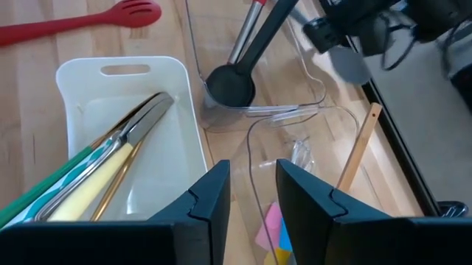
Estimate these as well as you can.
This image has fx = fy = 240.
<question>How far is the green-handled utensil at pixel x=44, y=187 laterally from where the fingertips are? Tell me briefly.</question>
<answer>Looks like 0.179 m left.</answer>
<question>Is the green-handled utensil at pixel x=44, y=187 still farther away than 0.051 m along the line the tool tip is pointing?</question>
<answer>Yes.</answer>
